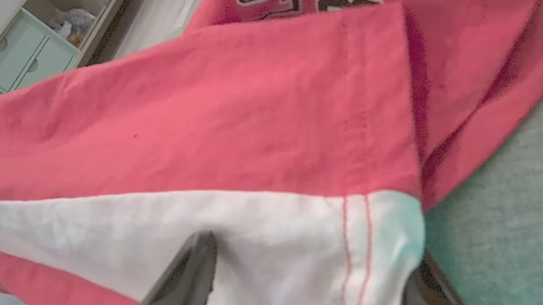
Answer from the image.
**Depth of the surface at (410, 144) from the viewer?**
0.105 m

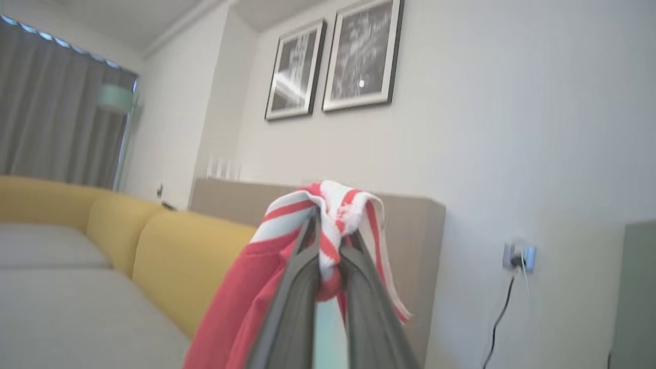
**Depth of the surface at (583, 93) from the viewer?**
0.768 m

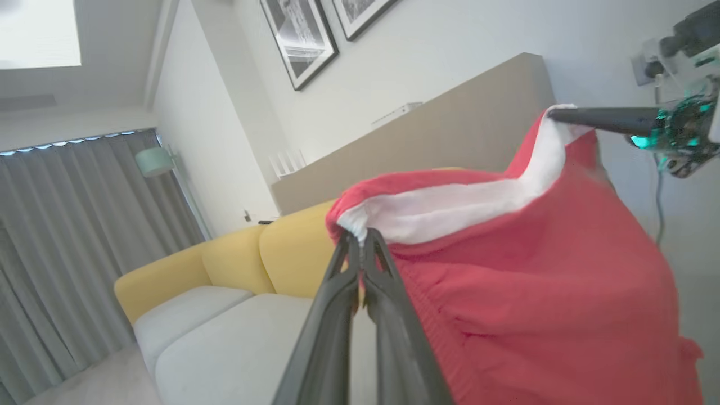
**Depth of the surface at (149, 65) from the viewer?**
2.449 m

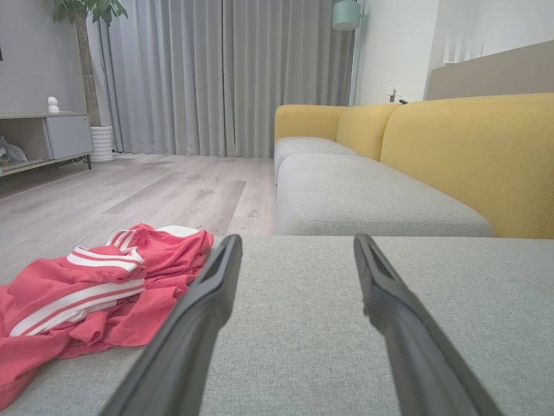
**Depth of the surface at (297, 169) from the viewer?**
1.217 m

